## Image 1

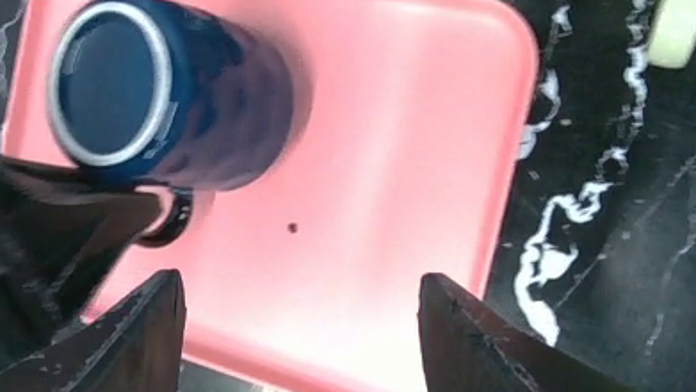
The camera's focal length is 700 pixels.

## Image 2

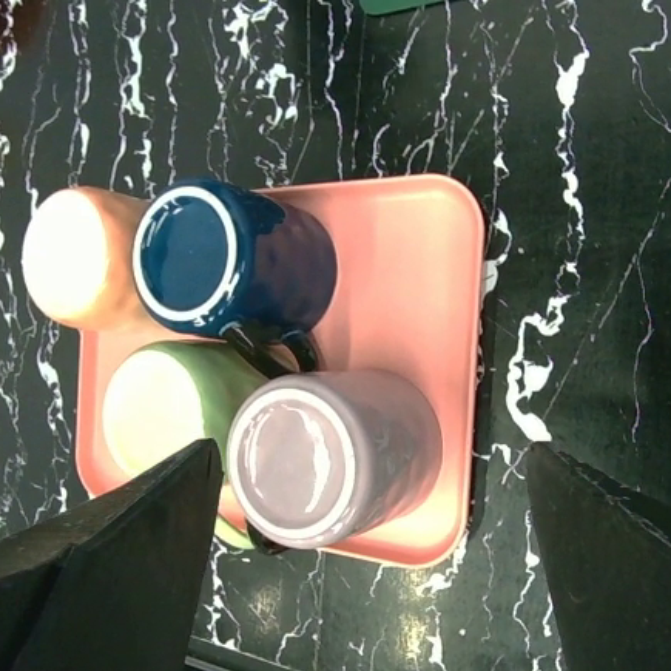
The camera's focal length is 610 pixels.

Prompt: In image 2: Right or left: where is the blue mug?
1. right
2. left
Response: 2

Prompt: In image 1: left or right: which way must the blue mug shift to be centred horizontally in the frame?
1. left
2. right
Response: 2

